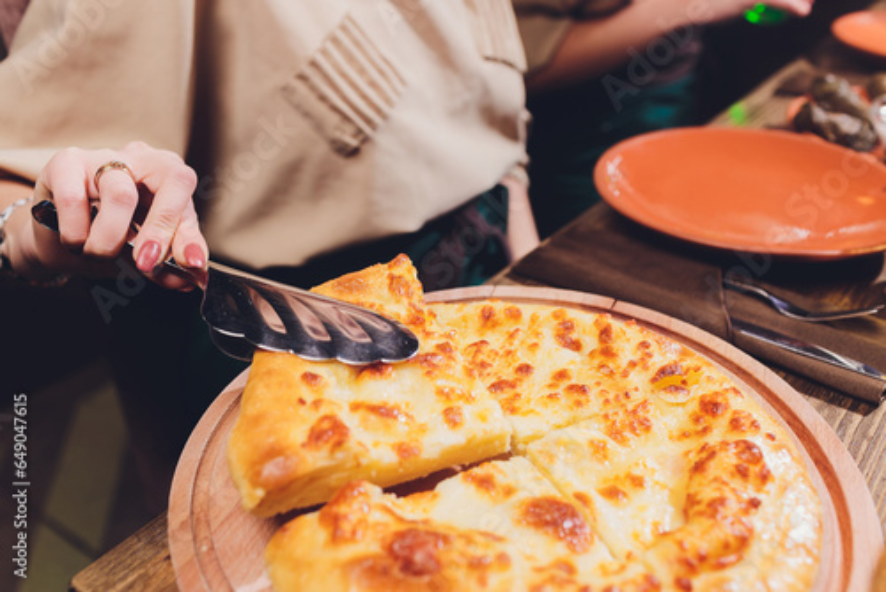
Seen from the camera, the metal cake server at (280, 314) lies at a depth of 49.8 cm.
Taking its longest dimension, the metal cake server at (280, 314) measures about 23.0 cm.
